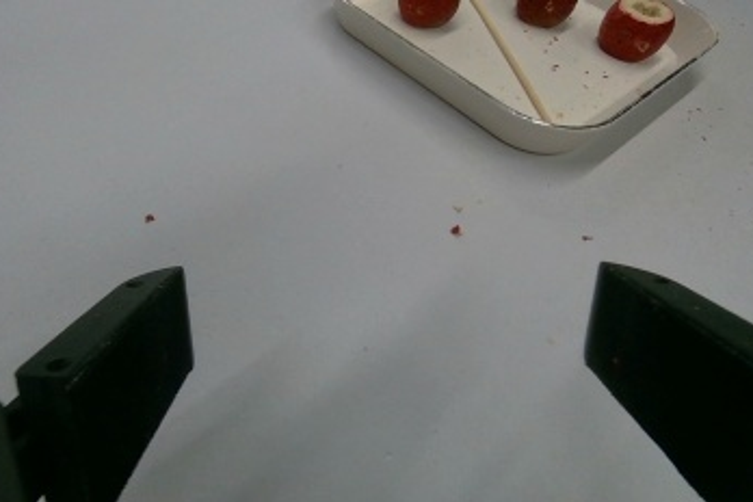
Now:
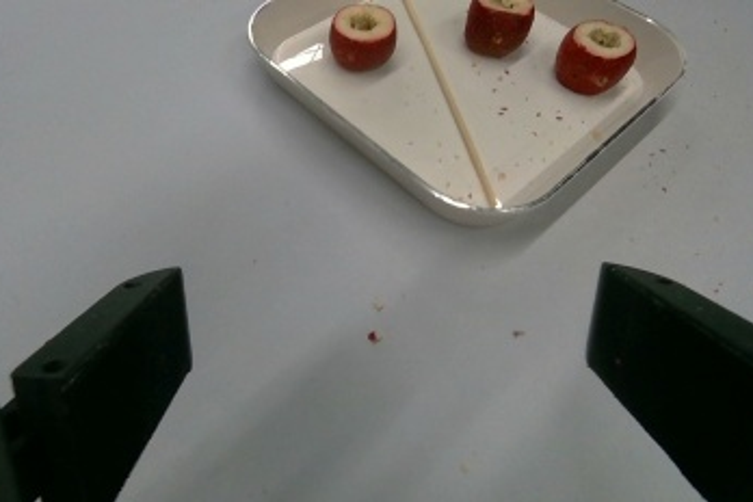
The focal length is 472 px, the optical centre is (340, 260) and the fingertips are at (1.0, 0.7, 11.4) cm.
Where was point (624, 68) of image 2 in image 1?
[664, 35]
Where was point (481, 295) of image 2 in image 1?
[549, 207]
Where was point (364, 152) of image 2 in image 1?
[436, 85]
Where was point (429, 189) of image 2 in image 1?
[500, 105]
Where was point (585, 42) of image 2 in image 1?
[630, 10]
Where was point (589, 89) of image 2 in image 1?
[631, 55]
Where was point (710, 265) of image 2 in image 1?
[752, 197]
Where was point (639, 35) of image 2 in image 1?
[676, 10]
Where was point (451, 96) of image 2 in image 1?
[507, 51]
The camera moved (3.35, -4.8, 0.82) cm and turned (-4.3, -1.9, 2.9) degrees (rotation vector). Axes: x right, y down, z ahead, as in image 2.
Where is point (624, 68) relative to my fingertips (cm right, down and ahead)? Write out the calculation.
Match in image 1: (664, 35)
Lens distortion: small
Without the rotation = (664, 35) rotated by (4.3, 1.9, -2.9) degrees = (688, -34)
Parallax in y = -34 - 68 = -102 px
Pixels from centre = -34 - 260 = -294 px
Depth = (focal length * move down - pixels from centre * move ahead) / parallax = (472 * (-4.8) - (-294) * 0.82) / (-102) = (-2265.6 - (-241.08)) / (-102) = -2024.52 / (-102) = 19.8 cm
Right of the camera ≈ 12.0 cm
Down from the camera ≈ -8.2 cm
Offset = (right, down, depth) - fingertips = (12.0, -8.2, 19.8) - (1.0, 0.7, 11.4) = (11.0, -8.9, 8.4) cm
Is that point where the fingertips would close? no
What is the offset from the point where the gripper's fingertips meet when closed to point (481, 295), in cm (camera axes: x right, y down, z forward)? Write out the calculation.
Match in image 1: (549, 207)
Lens distortion: small
Without the rotation = (549, 207) rotated by (4.3, 1.9, -2.9) degrees = (567, 158)
Parallax in y = 158 - 295 = -137 px
Pixels from centre = 158 - 260 = -102 px
Depth = (focal length * move down - pixels from centre * move ahead) / parallax = (472 * (-4.8) - (-102) * 0.82) / (-137) = (-2265.6 - (-83.64)) / (-137) = -2181.96 / (-137) = 15.9 cm
Right of the camera = (x - centre x) * depth / focal length = (481 - 340) * 15.9 / 472 = 4.7 cm
Down from the camera = (y - centre y) * depth / focal length = (295 - 260) * 15.9 / 472 = 1.2 cm
Offset = (right, down, depth) - fingertips = (4.7, 1.2, 15.9) - (1.0, 0.7, 11.4) = (3.7, 0.5, 4.5) cm
Is that point where the fingertips would close? no
